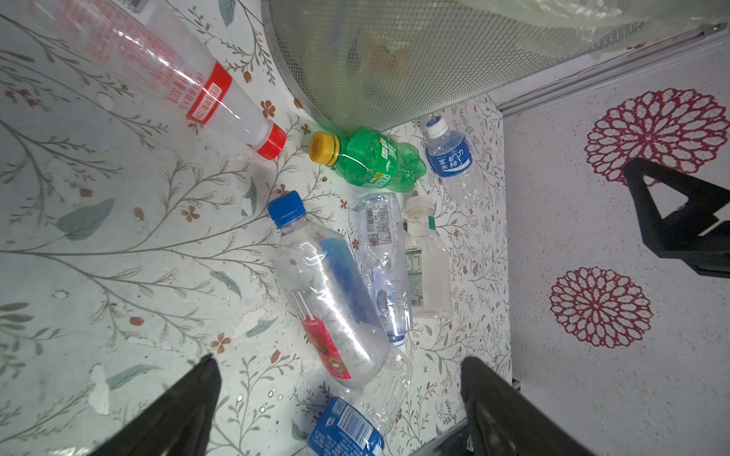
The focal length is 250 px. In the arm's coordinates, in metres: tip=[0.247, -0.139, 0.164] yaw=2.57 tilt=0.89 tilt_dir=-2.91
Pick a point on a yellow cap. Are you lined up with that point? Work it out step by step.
Yellow cap: at (325, 141)
Going straight down, the gripper lands at: (223, 309)
Gap right in the picture: about 0.074 m
Gap up in the picture: about 0.146 m
Picture right, in the arm's axes = (cos(yaw), sin(yaw)) = (cos(2.57), sin(2.57)) = (-0.841, 0.541)
Picture up, in the arm's axes = (-sin(yaw), cos(yaw)) = (-0.541, -0.841)
Move = gap right * picture right + gap up * picture up = 0.074 * (-0.841, 0.541) + 0.146 * (-0.541, -0.841) = (-0.141, -0.083) m
New position = tip + move = (0.247, -0.139) + (-0.141, -0.083) = (0.106, -0.222) m
Length of the move = sqrt((-0.141)^2 + (-0.083)^2) = 0.164 m
Lined up (within 0.02 m)? 0.164 >= 0.02, so no
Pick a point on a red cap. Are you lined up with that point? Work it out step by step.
Red cap: at (270, 151)
Going straight down, the gripper lands at: (223, 309)
Gap right in the picture: about 0.026 m
Gap up in the picture: about 0.130 m
Picture right, in the arm's axes = (cos(yaw), sin(yaw)) = (cos(2.57), sin(2.57)) = (-0.841, 0.541)
Picture up, in the arm's axes = (-sin(yaw), cos(yaw)) = (-0.541, -0.841)
Move = gap right * picture right + gap up * picture up = 0.026 * (-0.841, 0.541) + 0.130 * (-0.541, -0.841) = (-0.092, -0.095) m
New position = tip + move = (0.247, -0.139) + (-0.092, -0.095) = (0.155, -0.234) m
Length of the move = sqrt((-0.092)^2 + (-0.095)^2) = 0.132 m
Lined up (within 0.02 m)? 0.132 >= 0.02, so no
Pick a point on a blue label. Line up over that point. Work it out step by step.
Blue label: at (449, 163)
Going straight down, the gripper lands at: (223, 309)
Gap right in the picture: about 0.331 m
Gap up in the picture: about 0.187 m
Picture right, in the arm's axes = (cos(yaw), sin(yaw)) = (cos(2.57), sin(2.57)) = (-0.841, 0.541)
Picture up, in the arm's axes = (-sin(yaw), cos(yaw)) = (-0.541, -0.841)
Move = gap right * picture right + gap up * picture up = 0.331 * (-0.841, 0.541) + 0.187 * (-0.541, -0.841) = (-0.380, 0.022) m
New position = tip + move = (0.247, -0.139) + (-0.380, 0.022) = (-0.133, -0.117) m
Length of the move = sqrt((-0.380)^2 + 0.022^2) = 0.381 m
Lined up to begin with (within 0.02 m)? 0.381 >= 0.02, so no
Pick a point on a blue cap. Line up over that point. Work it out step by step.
Blue cap: at (287, 206)
Going straight down, the gripper lands at: (223, 309)
Gap right in the picture: about 0.034 m
Gap up in the picture: about 0.080 m
Picture right, in the arm's axes = (cos(yaw), sin(yaw)) = (cos(2.57), sin(2.57)) = (-0.841, 0.541)
Picture up, in the arm's axes = (-sin(yaw), cos(yaw)) = (-0.541, -0.841)
Move = gap right * picture right + gap up * picture up = 0.034 * (-0.841, 0.541) + 0.080 * (-0.541, -0.841) = (-0.072, -0.049) m
New position = tip + move = (0.247, -0.139) + (-0.072, -0.049) = (0.175, -0.188) m
Length of the move = sqrt((-0.072)^2 + (-0.049)^2) = 0.087 m
Lined up to begin with (within 0.02 m)? 0.087 >= 0.02, so no
